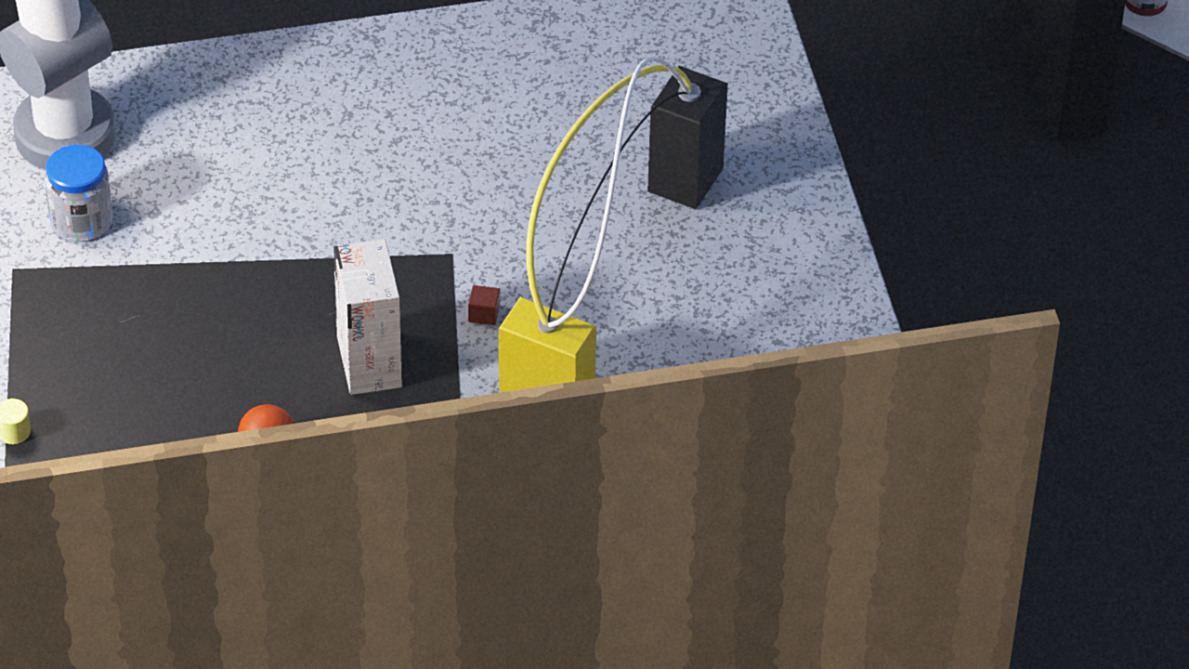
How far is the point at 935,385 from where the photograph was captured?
4502 mm

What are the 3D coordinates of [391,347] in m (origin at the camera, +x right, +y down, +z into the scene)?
(-0.237, 0.016, 5.035)

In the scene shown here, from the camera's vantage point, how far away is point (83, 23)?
519.9 centimetres

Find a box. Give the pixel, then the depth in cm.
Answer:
(368,316), 498.5 cm

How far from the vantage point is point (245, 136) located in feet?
17.581

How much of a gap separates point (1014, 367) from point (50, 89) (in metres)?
1.337

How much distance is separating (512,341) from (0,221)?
69.0cm

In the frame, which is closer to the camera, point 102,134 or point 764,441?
point 764,441

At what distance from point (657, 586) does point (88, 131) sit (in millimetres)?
1082

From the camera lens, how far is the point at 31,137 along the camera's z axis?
17.396 ft

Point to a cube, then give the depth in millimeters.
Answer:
(484,305), 5136 millimeters

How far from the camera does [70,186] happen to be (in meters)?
5.163

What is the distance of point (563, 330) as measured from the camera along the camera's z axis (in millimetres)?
5004

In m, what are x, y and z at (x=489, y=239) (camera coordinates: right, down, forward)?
(-0.128, -0.116, 5.251)

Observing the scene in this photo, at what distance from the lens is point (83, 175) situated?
5173 mm

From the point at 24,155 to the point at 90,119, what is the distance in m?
0.093

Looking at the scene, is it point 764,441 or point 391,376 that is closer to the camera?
point 764,441

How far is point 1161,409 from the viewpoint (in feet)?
20.305

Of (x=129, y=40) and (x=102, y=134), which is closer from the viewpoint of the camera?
(x=102, y=134)
